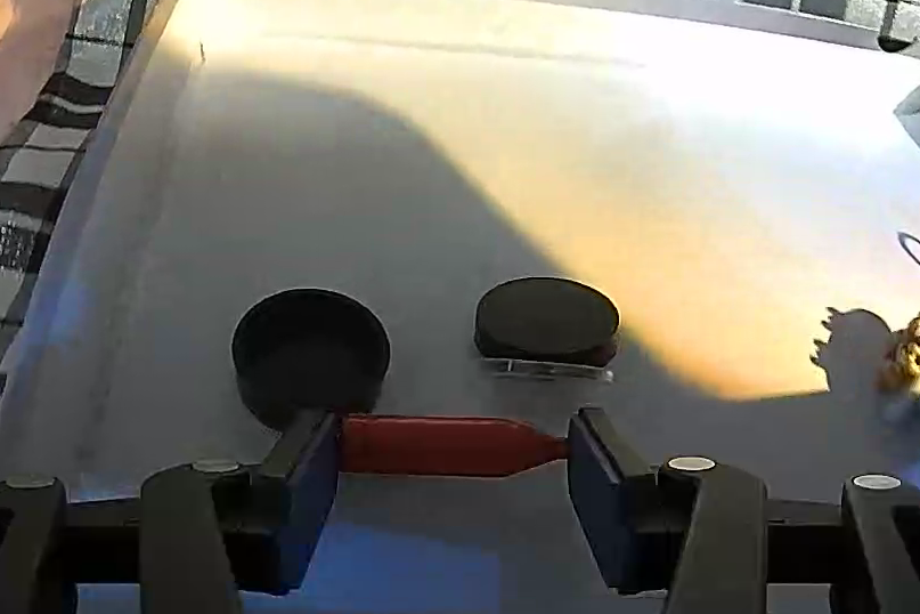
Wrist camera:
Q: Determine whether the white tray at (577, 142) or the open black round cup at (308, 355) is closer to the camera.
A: the open black round cup
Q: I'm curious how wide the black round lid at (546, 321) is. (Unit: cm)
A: about 3.4 cm
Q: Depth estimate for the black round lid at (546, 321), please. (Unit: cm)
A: about 19.8 cm
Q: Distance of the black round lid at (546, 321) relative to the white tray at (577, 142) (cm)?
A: about 7.8 cm
